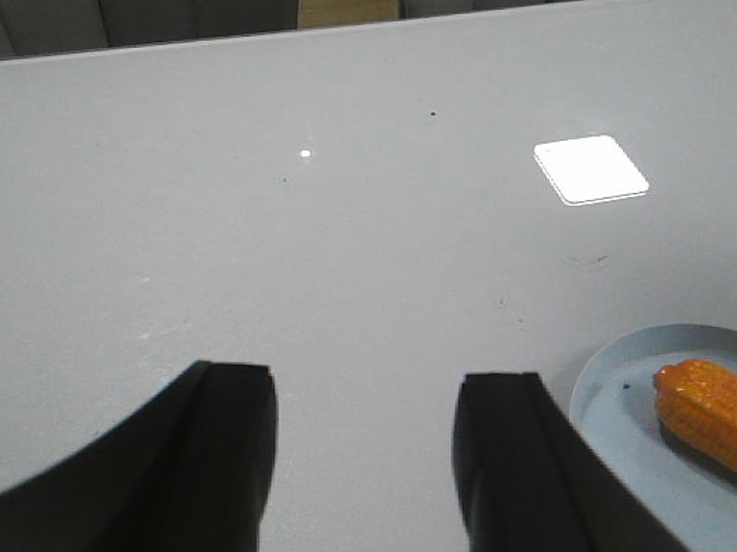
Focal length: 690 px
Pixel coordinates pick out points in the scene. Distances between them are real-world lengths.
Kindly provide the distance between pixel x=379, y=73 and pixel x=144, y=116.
9 in
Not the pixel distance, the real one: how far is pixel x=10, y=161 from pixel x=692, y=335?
22 in
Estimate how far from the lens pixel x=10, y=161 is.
23 in
